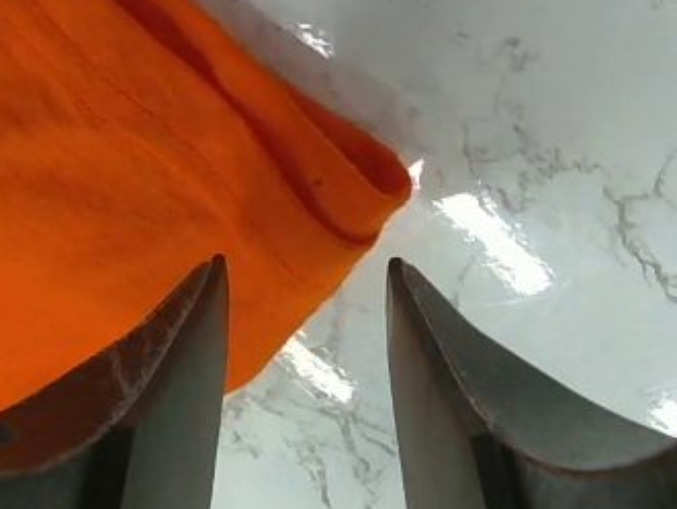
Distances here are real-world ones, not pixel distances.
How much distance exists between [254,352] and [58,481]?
13.2 cm

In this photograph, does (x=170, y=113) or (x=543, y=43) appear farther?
(x=170, y=113)

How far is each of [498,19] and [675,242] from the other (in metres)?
0.057

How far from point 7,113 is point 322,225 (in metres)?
0.071

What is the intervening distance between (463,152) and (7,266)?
0.109 m

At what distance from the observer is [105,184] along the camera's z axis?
0.171m

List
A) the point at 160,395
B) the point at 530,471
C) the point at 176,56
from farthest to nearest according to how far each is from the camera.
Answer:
1. the point at 176,56
2. the point at 160,395
3. the point at 530,471

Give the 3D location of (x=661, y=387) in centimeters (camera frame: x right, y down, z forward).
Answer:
(7.0, 2.8, 17.7)

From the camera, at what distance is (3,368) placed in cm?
21.7

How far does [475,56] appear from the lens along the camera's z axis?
0.145 metres

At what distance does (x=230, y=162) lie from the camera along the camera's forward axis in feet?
0.538

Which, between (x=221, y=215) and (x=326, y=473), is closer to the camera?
(x=221, y=215)

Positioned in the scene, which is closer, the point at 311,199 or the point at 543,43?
the point at 543,43

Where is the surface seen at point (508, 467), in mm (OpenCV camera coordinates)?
(13, 16, 63)

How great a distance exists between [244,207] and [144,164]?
23mm

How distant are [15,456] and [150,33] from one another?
106 millimetres

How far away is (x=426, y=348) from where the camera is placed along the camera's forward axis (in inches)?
4.12

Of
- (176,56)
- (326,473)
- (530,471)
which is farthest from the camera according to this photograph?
(326,473)

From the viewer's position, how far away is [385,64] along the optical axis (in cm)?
15.0

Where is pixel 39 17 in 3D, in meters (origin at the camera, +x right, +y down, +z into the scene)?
(-0.059, -0.047, 0.152)

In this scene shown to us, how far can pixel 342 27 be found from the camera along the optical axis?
0.148 m

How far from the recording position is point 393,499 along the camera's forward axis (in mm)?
218

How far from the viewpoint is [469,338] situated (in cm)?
10.7
